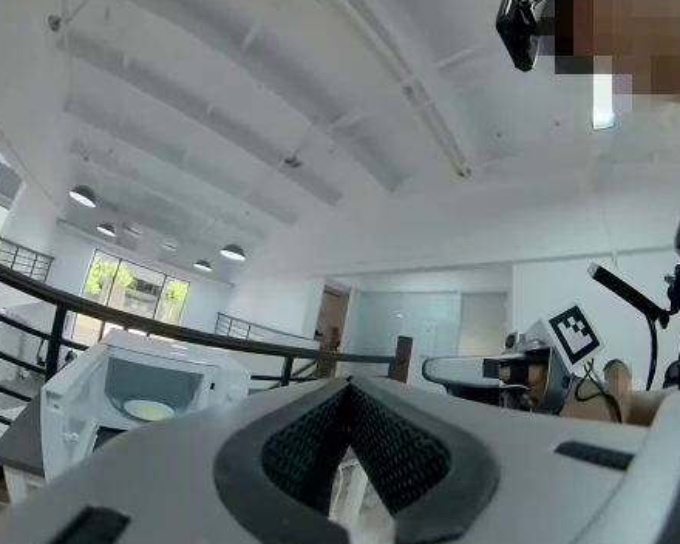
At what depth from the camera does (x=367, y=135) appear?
2914 mm

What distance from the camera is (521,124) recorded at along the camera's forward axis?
1.965 m

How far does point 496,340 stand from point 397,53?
4565 mm

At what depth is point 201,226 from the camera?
6.134 metres

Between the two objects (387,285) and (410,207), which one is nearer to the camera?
(410,207)

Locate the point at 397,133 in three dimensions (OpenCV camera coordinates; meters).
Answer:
(0.765, -1.846, 2.774)

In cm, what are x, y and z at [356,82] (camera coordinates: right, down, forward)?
(16.8, -214.4, 219.2)

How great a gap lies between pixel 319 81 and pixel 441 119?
147.3 centimetres

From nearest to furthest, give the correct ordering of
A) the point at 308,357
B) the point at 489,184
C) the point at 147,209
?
1. the point at 308,357
2. the point at 489,184
3. the point at 147,209

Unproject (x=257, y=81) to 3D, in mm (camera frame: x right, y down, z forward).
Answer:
(-961, -2151, 2121)

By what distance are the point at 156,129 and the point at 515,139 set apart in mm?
5653

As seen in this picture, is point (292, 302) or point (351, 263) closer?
point (351, 263)

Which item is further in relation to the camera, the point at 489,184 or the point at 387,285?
the point at 387,285

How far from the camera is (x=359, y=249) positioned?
13.367ft

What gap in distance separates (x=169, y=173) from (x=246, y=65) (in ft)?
11.633

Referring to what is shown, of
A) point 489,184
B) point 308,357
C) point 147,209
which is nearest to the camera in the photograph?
point 308,357

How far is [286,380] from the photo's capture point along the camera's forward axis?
5.548ft

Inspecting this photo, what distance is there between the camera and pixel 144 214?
17.805ft

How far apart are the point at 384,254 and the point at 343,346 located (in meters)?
3.070

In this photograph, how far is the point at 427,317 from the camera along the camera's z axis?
4878mm

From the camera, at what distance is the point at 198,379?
26.17 inches

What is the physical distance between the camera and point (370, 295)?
6.058 meters

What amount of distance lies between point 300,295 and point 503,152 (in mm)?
4633
